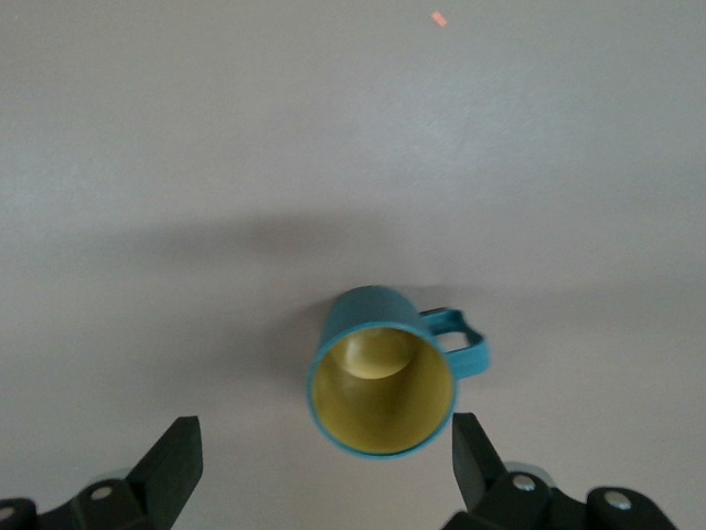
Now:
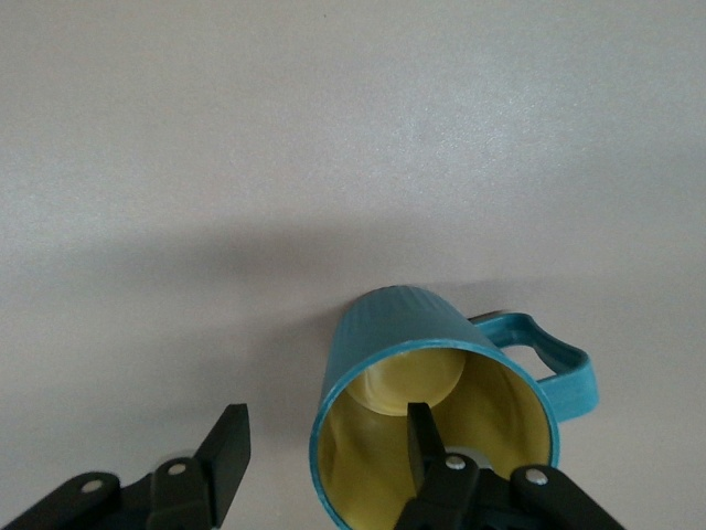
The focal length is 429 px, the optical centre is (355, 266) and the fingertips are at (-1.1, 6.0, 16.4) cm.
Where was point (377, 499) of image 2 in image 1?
[356, 431]
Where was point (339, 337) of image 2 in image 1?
[328, 319]
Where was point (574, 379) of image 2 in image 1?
[475, 351]
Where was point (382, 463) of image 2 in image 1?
[358, 409]
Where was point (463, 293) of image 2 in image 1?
[421, 292]
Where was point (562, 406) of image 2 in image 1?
[462, 368]
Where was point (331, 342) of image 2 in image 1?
[324, 324]
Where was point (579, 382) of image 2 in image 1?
[478, 353]
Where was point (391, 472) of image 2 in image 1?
[361, 413]
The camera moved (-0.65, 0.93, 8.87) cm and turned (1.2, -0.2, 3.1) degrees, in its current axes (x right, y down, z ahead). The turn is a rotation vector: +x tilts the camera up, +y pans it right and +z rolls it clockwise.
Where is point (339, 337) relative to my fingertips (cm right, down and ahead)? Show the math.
Same point in image 1: (328, 319)
Lens distortion: small
With the camera's turn undone = (328, 319) rotated by (-1.2, 0.2, -3.1) degrees = (333, 329)
Disparity in y = 329 - 337 = -8 px, too small to triangulate
Depth: about 19.2 cm
Right of the camera = (x - centre x) * depth / focal length = (339 - 355) * 19.2 / 429 = -0.7 cm
Down from the camera = (y - centre y) * depth / focal length = (337 - 266) * 19.2 / 429 = 3.2 cm
From the fingertips = (right, down, depth) - fingertips = (-0.7, 3.2, 19.2) - (-1.1, 6.0, 16.4) = (0.4, -2.8, 2.8) cm
Between the fingers? no
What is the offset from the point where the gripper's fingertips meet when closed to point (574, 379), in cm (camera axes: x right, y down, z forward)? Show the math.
Same point in image 1: (475, 351)
Lens distortion: small
With the camera's turn undone = (475, 351) rotated by (-1.2, 0.2, -3.1) degrees = (482, 354)
Disparity in x = 482 - 574 = -92 px
Pixels from centre = 482 - 355 = 127 px
Depth = (focal length * move right - pixels from centre * move ahead) / disparity = (429 * (-0.65) - 127 * 8.87) / (-92) = (-278.85 - 1126.49) / (-92) = -1405.34 / (-92) = 15.3 cm
Right of the camera = (x - centre x) * depth / focal length = (574 - 355) * 15.3 / 429 = 7.8 cm
Down from the camera = (y - centre y) * depth / focal length = (379 - 266) * 15.3 / 429 = 4.0 cm
From the fingertips = (right, down, depth) - fingertips = (7.8, 4.0, 15.3) - (-1.1, 6.0, 16.4) = (8.9, -2.0, -1.1) cm
Between the fingers? no
